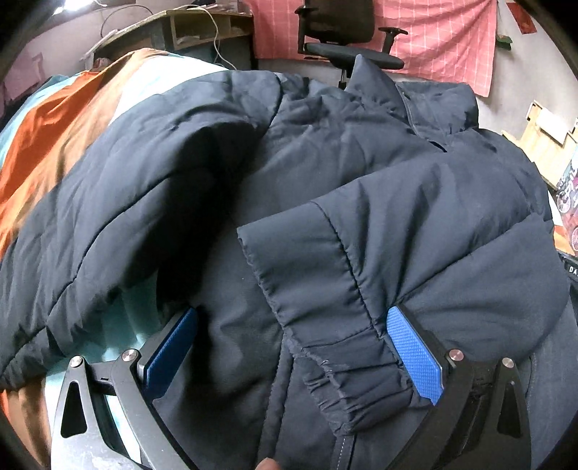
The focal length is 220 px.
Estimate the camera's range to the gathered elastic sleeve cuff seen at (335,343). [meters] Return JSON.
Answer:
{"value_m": 0.093}
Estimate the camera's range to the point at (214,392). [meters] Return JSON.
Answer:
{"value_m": 0.083}
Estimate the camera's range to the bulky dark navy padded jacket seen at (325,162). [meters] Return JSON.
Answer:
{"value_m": 0.131}
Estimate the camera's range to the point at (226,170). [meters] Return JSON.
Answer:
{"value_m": 0.117}
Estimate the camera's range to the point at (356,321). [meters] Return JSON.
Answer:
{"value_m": 0.097}
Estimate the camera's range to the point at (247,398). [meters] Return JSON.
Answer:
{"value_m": 0.084}
